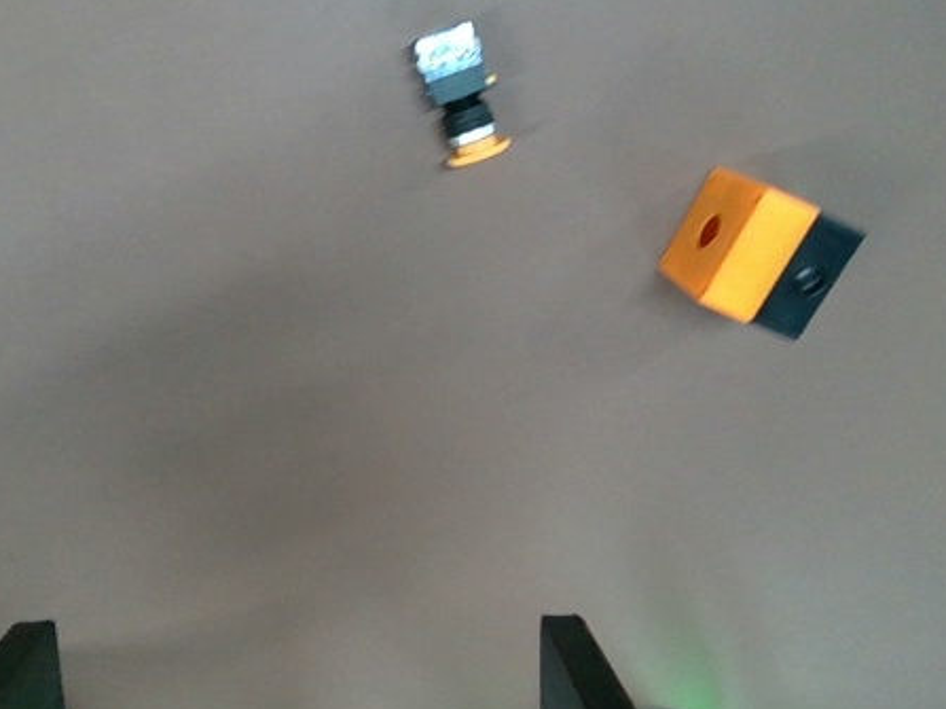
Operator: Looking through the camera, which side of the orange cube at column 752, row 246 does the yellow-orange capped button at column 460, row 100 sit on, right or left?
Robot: Left.
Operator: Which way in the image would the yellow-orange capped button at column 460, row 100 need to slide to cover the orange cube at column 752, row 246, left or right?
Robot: Right.
